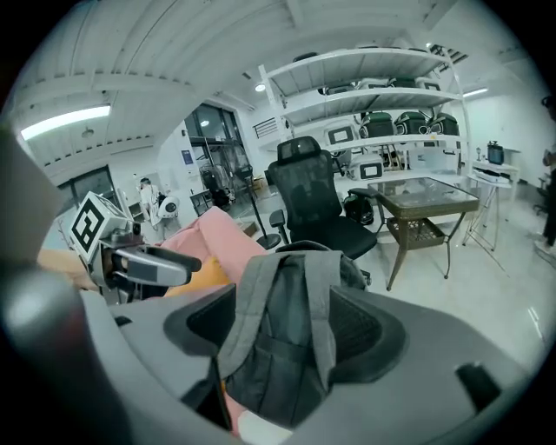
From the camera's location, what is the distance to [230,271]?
438 millimetres

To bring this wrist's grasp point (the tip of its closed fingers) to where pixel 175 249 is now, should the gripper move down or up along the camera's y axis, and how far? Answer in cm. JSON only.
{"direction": "down", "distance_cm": 4.8}

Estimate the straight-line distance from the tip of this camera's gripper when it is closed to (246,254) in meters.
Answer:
0.374

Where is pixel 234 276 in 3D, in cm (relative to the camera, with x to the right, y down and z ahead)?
(-15.9, 19.2, 43.2)

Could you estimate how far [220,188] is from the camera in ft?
12.855

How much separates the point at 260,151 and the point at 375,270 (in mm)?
7994

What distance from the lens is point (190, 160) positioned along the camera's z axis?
3.364 metres

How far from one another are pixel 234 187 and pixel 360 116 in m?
4.408

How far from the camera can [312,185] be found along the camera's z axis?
1.019m

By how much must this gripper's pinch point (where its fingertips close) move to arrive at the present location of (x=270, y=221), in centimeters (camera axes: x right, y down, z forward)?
(-4.0, -6.0, 61.5)

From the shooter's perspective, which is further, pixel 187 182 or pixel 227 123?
pixel 227 123

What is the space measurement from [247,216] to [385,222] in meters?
2.288

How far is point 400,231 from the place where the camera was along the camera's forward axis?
614 millimetres

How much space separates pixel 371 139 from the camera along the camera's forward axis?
85.7cm

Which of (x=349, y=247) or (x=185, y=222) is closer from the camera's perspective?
(x=349, y=247)

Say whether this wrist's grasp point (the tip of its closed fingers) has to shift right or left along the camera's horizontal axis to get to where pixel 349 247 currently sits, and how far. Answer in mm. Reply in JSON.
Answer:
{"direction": "right", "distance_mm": 417}

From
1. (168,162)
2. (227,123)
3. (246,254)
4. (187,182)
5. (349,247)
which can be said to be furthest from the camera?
(227,123)

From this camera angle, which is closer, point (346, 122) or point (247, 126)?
point (346, 122)

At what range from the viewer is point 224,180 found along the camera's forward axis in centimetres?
413.6

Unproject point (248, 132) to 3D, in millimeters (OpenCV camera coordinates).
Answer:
(-1670, -4980, 6344)

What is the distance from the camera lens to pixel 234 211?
3.482 m

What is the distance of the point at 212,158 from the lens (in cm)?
450.8

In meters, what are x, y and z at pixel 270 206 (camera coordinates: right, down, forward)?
(-0.193, -0.366, 2.951)

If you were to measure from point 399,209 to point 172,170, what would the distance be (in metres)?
4.393

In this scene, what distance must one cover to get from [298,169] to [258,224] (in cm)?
172.1

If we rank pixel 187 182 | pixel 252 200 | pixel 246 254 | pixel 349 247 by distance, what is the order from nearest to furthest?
pixel 246 254 < pixel 349 247 < pixel 252 200 < pixel 187 182

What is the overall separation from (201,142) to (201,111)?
1.636 meters
